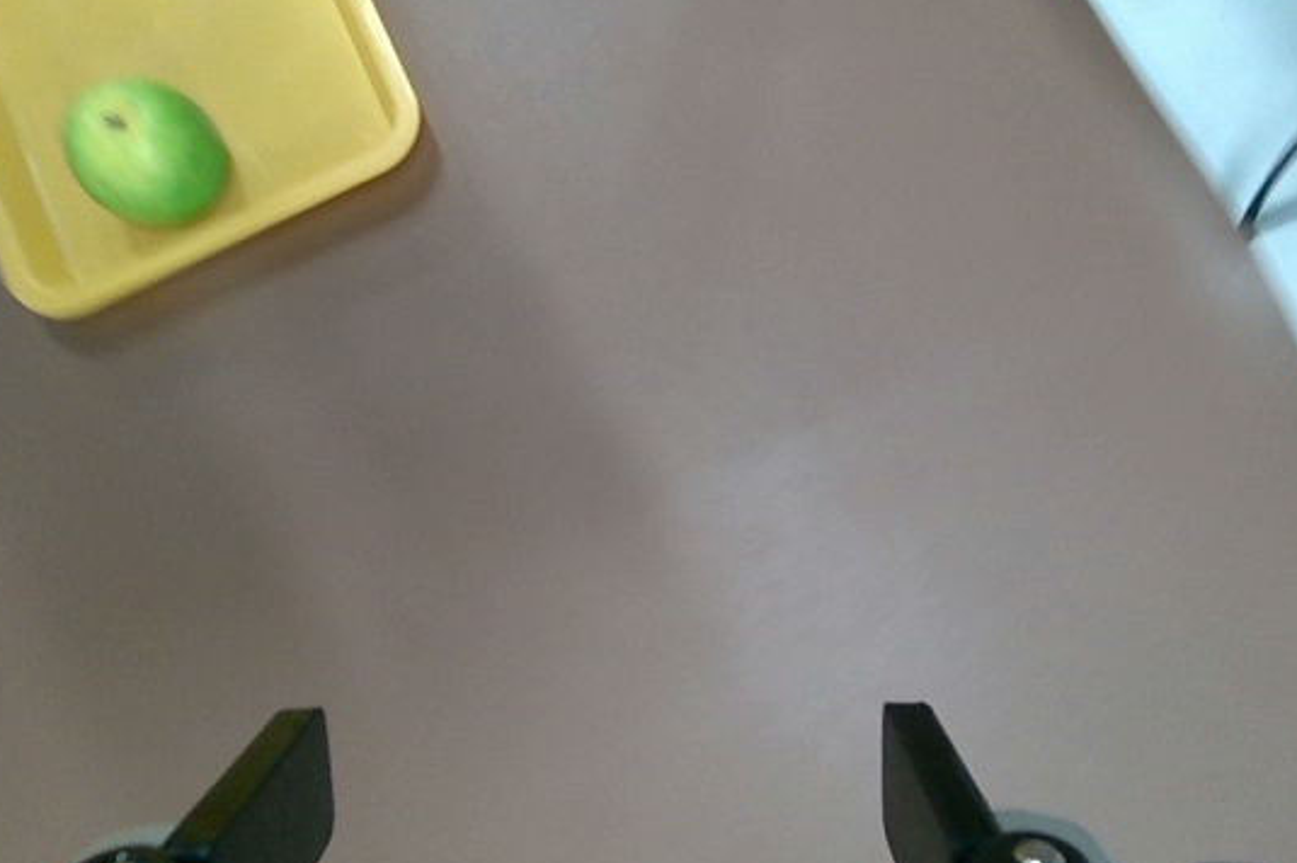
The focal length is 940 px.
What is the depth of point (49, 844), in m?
0.527
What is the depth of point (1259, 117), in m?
0.565
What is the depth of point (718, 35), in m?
0.575
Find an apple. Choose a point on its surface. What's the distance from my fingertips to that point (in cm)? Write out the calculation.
Where the fingertips would meet: pixel (606, 721), depth ≈ 16.4 cm
Apple: pixel (144, 153), depth ≈ 51.4 cm
Ahead = object depth - fingertip depth = 51.4 - 16.4 = 35.0 cm
Right of the fingertips ≈ -27.9 cm
Down from the fingertips ≈ -18.5 cm
Total distance = √(ahead² + right² + down²) = √(35.0² + (-27.9)² + (-18.5)²) = 48.4 cm
